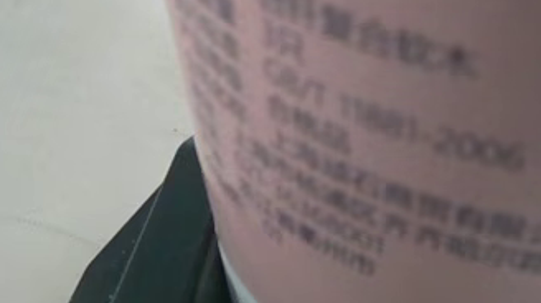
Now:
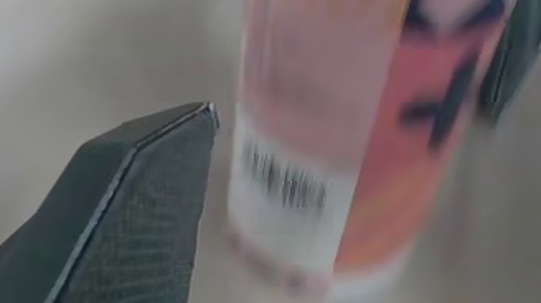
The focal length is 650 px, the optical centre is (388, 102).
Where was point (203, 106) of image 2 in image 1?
moved
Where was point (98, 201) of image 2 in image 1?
on the gripper
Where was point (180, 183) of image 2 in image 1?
on the gripper
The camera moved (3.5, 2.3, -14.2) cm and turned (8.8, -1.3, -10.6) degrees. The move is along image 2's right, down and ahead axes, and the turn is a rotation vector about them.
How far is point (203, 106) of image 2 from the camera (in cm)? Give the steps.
Match in image 1: it moved, so can't triangulate
Depth by eye ≈ 9.8 cm
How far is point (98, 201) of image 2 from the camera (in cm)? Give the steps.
Match in image 1: it moves with the camera, so can't triangulate
Depth by eye ≈ 6.5 cm
